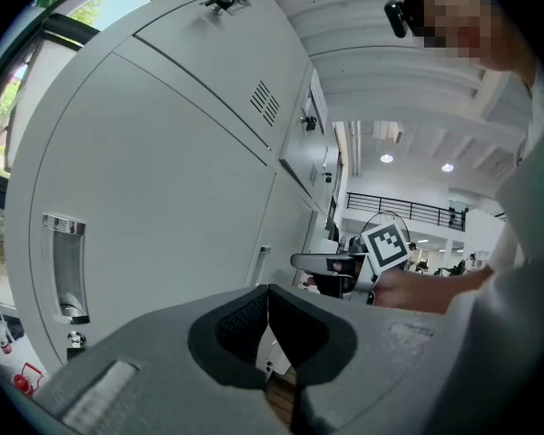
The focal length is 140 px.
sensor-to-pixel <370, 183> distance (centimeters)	509.0
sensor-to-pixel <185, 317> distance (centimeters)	5.5
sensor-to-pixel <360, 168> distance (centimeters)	524.8
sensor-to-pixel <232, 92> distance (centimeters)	15.1
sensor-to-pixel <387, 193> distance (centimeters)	471.0
